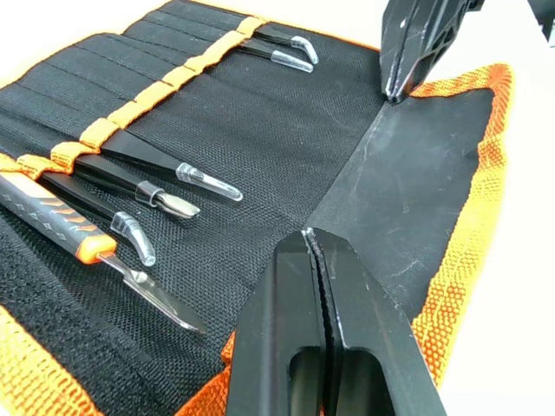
> Does pixel 204,155 appear deeper in the image than pixel 199,57?
A) No
B) Yes
A) No
> camera to pixel 252,257 distance pls
A) 102 mm
B) 193 mm
C) 366 mm
A) 102 mm
> Which is farther out, pixel 416,90 or pixel 231,260?
A) pixel 416,90
B) pixel 231,260
A) pixel 416,90
> I'm trying to figure out if pixel 24,94 or pixel 461,311 is closer to the camera. Which?
A) pixel 461,311
B) pixel 24,94
A) pixel 461,311
> How distant is pixel 252,257 from pixel 461,311?
A) 15 mm
B) 57 mm
C) 23 mm
D) 36 mm
B) 57 mm
